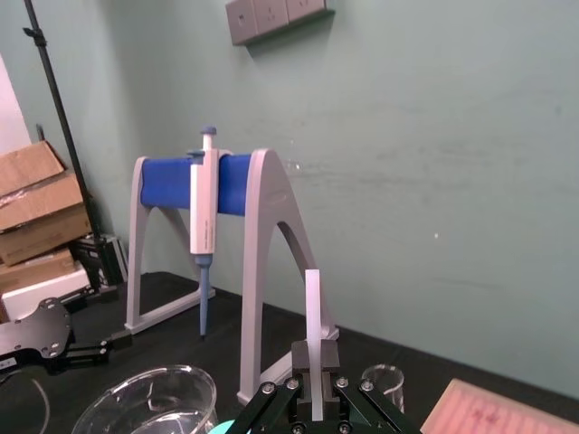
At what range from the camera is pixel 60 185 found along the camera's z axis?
156.5 centimetres

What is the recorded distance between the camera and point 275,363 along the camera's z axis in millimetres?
440

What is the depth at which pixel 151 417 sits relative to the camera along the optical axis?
11.21 inches

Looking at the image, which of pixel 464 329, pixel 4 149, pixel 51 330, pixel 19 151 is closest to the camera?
pixel 51 330

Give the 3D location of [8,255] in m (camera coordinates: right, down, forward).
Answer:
(-1.231, 0.141, 1.527)

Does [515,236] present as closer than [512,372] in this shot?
Yes

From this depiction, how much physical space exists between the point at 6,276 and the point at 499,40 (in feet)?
6.202

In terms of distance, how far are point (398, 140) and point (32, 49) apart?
6.289 feet

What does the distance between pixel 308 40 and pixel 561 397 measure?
70.2cm

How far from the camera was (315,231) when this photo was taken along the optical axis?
86.4 centimetres

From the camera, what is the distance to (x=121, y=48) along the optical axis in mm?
1192

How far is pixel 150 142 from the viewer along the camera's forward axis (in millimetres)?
1241

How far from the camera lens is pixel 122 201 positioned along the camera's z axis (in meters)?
1.534

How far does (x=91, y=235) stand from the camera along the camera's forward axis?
1.672 m

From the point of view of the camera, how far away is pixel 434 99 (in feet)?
1.976

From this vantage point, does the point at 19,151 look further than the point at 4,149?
No

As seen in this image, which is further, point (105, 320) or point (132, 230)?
point (105, 320)

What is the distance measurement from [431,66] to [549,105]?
18.5 cm

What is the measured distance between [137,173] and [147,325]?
0.827ft

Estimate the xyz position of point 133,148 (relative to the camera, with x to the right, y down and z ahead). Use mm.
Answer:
(-602, -280, 1339)

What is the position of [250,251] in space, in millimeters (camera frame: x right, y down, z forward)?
(-46, 31, 382)

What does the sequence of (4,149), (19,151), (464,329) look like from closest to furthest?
1. (464,329)
2. (19,151)
3. (4,149)

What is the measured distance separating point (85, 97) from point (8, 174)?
0.470m
